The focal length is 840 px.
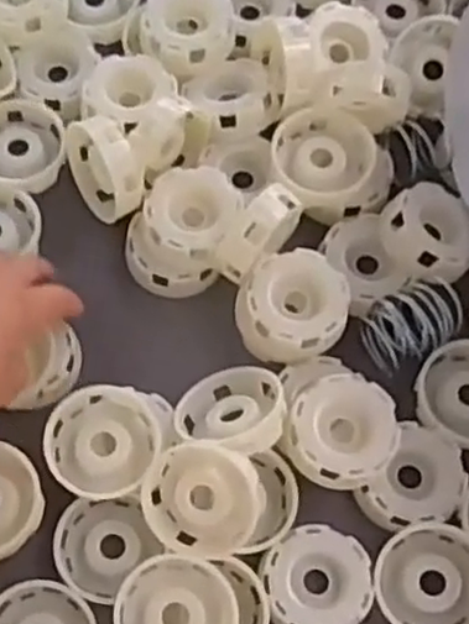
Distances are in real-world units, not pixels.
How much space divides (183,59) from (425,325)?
0.797 ft

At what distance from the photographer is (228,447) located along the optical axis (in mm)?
464

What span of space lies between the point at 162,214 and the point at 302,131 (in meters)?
0.119

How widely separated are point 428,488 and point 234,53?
0.329 m

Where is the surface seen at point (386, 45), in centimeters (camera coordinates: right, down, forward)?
(10.2, -18.0, 61.4)

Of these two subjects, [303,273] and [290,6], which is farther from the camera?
[290,6]

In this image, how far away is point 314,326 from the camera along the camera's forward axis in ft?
1.671

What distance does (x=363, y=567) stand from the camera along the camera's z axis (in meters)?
0.469

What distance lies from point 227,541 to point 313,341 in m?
0.130

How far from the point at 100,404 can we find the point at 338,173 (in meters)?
0.218

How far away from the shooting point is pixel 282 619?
458 mm

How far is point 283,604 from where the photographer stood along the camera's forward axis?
46.1cm

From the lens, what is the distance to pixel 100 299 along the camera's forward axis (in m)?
0.596

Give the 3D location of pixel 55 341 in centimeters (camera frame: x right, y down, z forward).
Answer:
(-10.8, 1.8, 49.8)

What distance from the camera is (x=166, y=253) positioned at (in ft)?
1.752

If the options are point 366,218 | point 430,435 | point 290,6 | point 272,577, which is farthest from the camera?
point 290,6

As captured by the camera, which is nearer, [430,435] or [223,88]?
[430,435]

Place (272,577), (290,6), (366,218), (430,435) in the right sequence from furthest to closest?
(290,6)
(366,218)
(430,435)
(272,577)

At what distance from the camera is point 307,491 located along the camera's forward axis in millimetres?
493

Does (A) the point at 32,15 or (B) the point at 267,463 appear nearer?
(B) the point at 267,463

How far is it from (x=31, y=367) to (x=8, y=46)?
10.02 inches

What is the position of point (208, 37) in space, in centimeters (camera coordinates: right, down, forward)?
(-1.9, -18.2, 59.3)

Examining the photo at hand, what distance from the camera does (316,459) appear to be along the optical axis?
47.4 cm
